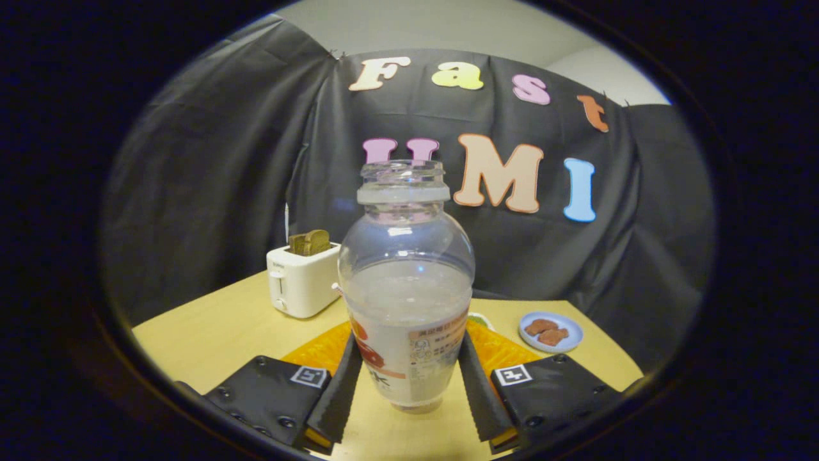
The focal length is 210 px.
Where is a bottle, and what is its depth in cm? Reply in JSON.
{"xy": [405, 255], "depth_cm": 8.2}
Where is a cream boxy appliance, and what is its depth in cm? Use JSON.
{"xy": [302, 276], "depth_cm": 37.6}
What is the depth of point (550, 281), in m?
0.672
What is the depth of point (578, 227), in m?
0.636
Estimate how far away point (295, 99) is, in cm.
63.8
